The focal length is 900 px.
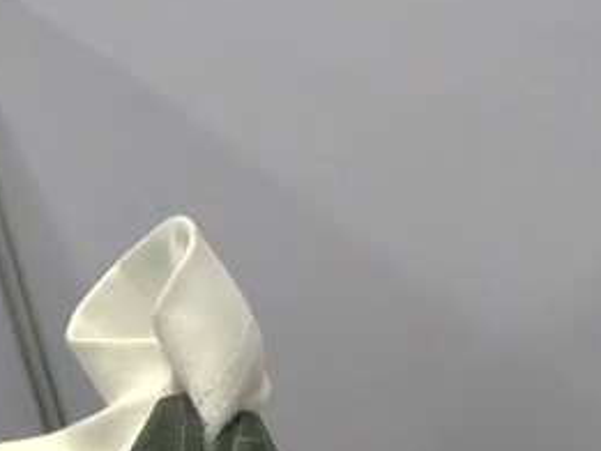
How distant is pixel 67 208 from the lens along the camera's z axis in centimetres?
108.6

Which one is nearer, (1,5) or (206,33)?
(206,33)

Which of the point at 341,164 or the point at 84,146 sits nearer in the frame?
the point at 341,164

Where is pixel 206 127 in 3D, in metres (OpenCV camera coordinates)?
(-0.100, -0.100, 0.950)

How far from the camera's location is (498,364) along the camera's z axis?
0.863 meters

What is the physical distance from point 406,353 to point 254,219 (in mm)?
209

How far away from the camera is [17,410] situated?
1157 millimetres

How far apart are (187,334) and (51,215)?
1.006 metres

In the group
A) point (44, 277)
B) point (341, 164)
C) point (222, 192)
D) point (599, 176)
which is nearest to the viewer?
point (599, 176)

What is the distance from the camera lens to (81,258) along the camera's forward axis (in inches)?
43.29

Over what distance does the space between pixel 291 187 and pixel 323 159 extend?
1.90 inches

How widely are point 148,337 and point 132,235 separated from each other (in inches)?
35.90

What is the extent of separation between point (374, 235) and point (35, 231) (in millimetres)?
472

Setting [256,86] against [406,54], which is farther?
[256,86]

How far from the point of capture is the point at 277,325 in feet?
3.209

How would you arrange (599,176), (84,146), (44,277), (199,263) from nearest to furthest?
(199,263)
(599,176)
(84,146)
(44,277)

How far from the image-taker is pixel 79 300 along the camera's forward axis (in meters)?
1.114

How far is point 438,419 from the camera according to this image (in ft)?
2.990

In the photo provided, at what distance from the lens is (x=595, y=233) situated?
0.784 metres

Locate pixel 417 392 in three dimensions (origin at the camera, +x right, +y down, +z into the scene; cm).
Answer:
(11.8, 17.0, 91.5)

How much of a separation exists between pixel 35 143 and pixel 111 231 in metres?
0.145

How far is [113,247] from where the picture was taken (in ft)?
3.500

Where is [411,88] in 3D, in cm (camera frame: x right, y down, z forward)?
(9.6, -12.0, 82.7)
